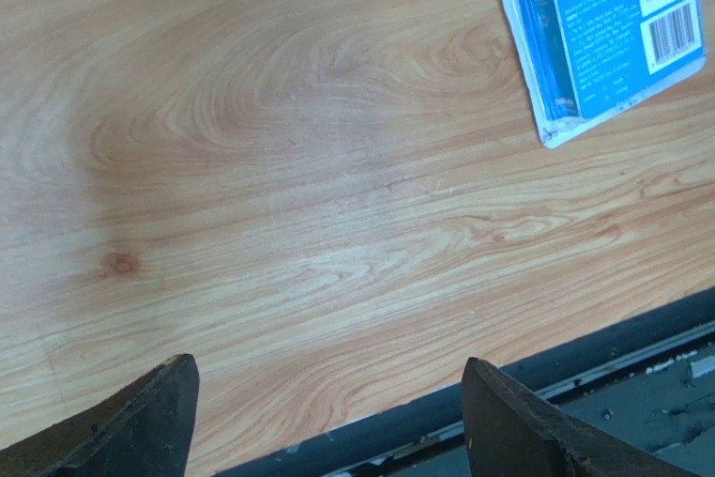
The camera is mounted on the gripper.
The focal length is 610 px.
(1) If an object at the centre and the barcode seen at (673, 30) were listed from right to left, would the barcode be listed before or after the centre object?
(1) before
(2) after
Solution: 1
(2) If I flick the barcode sideways toward whichever left-or-right border of the image is farthest, does it go left or right?
(1) right
(2) left
Solution: 2
